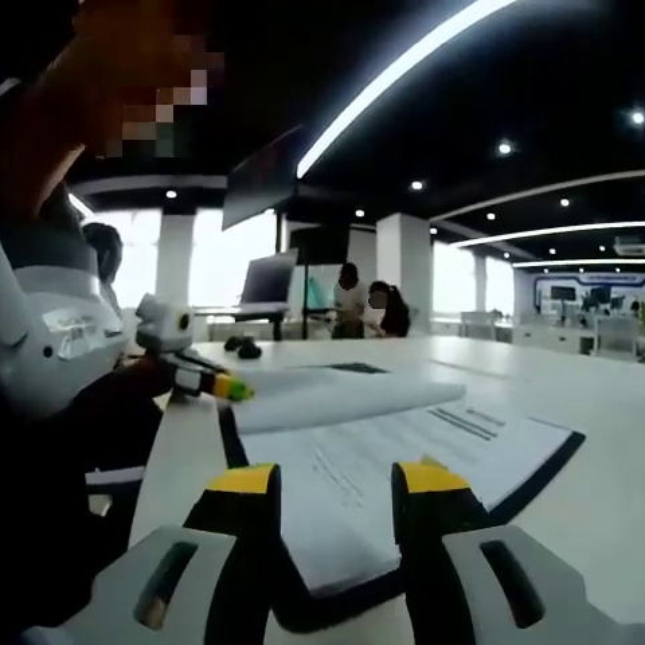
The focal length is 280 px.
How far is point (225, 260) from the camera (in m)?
4.412
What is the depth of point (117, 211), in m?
3.439
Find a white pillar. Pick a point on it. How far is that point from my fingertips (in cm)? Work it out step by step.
Where the fingertips would meet: at (360, 446), depth ~ 12.8 cm
White pillar: at (405, 255), depth ~ 457.6 cm
Forward = object depth - fingertip depth = 457.6 - 12.8 = 444.8 cm
Right of the fingertips ~ 113.7 cm
Down from the fingertips ~ -131.3 cm
Distance = sqrt(forward**2 + right**2 + down**2) = sqrt(444.8**2 + 113.7**2 + (-131.3)**2) = 477.5 cm
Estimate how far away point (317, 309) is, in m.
2.318
